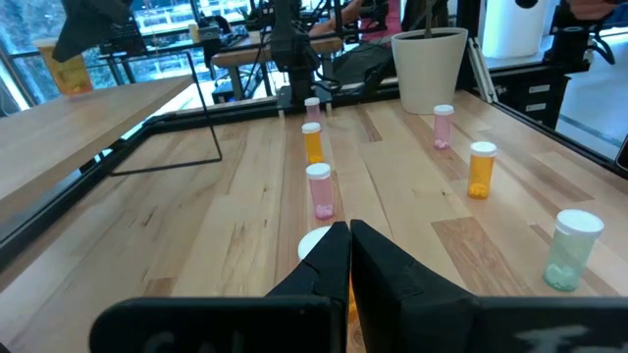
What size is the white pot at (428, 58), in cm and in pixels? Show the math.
Real size ≈ 13.6 cm
Edge pixels: (430, 38), (430, 113)
Apparent size = 113 − 38 = 75 px
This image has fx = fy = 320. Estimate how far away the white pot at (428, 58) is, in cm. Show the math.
Depth = focal length × real size ÷ apparent size = 320 × 13.6 ÷ 75 = 58.0 cm
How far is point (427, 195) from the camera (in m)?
0.382
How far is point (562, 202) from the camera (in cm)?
33.7
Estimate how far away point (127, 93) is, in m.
0.410
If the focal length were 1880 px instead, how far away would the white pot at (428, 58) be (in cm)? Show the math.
Depth = focal length × real size ÷ apparent size = 1880 × 13.6 ÷ 75 = 340.9 cm
